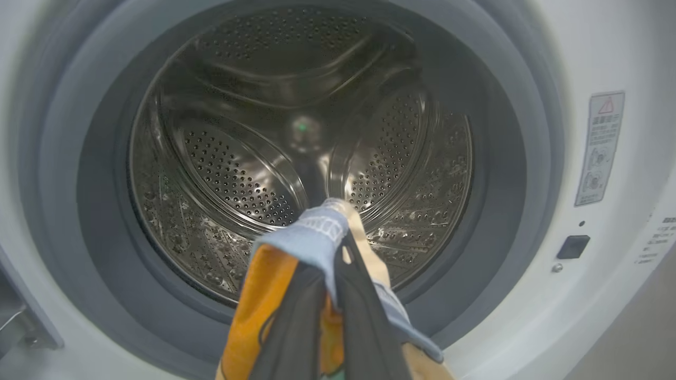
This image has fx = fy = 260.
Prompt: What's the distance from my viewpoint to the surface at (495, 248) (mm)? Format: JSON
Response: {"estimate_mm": 183}

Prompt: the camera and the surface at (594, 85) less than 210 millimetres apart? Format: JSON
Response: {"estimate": true}

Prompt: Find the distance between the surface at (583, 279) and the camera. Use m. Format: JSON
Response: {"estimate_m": 0.193}

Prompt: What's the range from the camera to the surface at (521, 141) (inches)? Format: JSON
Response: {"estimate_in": 5.4}

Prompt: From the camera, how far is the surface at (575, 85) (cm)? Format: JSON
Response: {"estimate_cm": 11.9}

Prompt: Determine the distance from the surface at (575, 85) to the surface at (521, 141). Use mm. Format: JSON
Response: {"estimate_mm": 34}

